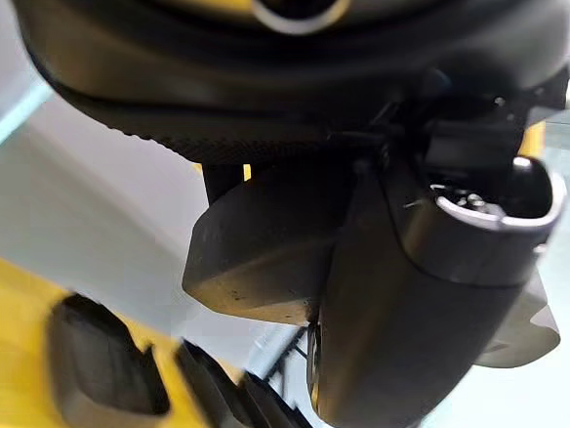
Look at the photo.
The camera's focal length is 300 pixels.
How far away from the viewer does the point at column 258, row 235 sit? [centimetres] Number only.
8.9

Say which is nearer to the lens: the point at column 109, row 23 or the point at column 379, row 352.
point at column 109, row 23

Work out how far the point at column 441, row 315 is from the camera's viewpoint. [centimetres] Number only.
6.3

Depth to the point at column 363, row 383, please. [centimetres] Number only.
7.7

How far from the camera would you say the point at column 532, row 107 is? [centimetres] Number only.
5.5

